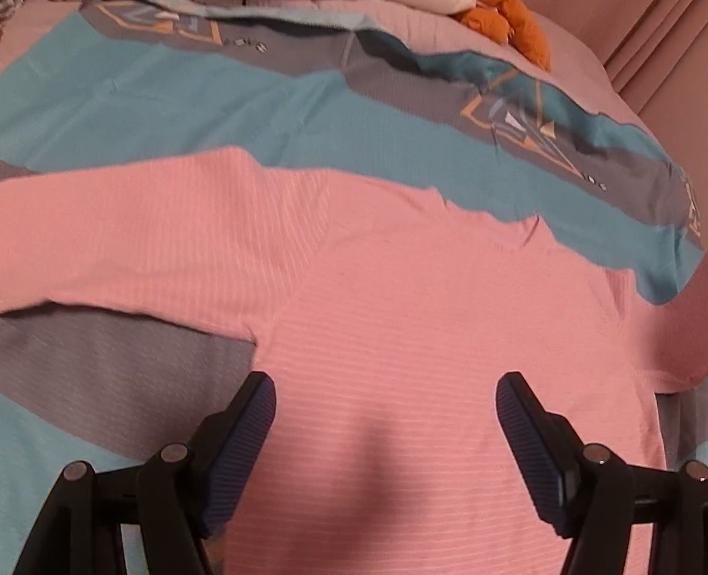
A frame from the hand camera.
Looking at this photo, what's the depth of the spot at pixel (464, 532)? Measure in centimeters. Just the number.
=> 18.3
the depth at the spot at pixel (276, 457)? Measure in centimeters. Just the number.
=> 18.2
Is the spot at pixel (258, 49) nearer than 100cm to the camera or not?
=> yes
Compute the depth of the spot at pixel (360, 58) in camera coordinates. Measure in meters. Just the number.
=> 0.437
